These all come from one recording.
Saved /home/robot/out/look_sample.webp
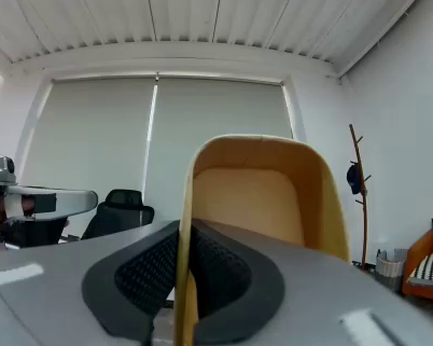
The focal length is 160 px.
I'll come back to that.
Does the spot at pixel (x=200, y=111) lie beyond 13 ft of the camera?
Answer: no
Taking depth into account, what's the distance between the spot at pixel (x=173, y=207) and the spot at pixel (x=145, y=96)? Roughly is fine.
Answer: 4 ft
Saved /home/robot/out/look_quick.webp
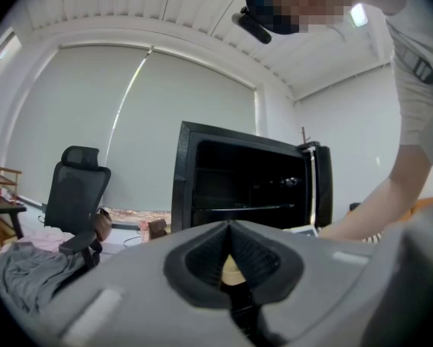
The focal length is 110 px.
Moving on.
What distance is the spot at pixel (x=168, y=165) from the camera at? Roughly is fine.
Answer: 3 ft
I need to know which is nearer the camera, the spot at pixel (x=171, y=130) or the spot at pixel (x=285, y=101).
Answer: the spot at pixel (x=171, y=130)
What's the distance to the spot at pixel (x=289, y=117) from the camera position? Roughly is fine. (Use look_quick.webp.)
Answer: 6 ft
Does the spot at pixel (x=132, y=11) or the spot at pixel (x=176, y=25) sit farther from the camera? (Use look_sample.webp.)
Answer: the spot at pixel (x=176, y=25)
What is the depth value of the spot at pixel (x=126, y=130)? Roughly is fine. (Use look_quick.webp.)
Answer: 3 ft
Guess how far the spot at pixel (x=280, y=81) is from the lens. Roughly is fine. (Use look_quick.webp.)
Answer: 5 ft
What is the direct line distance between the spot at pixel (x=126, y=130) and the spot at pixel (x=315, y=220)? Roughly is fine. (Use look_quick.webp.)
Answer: 5 ft
